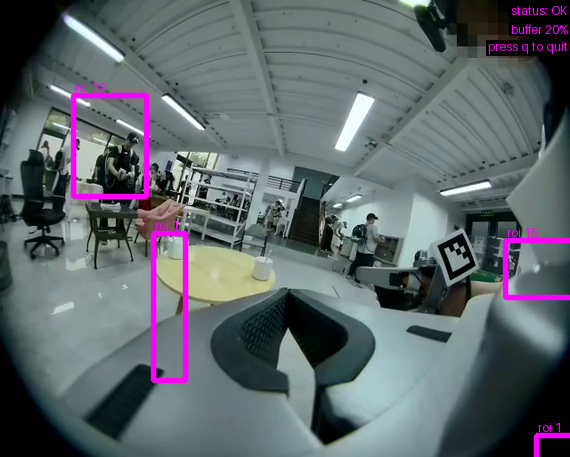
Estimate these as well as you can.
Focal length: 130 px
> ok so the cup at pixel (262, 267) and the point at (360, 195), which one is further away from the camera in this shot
point at (360, 195)
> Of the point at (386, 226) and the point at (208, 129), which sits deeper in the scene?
point at (386, 226)
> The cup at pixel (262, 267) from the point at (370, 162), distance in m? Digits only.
3.3
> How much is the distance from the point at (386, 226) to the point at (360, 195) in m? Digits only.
1.7
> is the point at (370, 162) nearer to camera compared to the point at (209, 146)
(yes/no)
Yes
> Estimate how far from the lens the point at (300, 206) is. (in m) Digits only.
4.8
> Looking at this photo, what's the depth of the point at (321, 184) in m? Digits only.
4.9
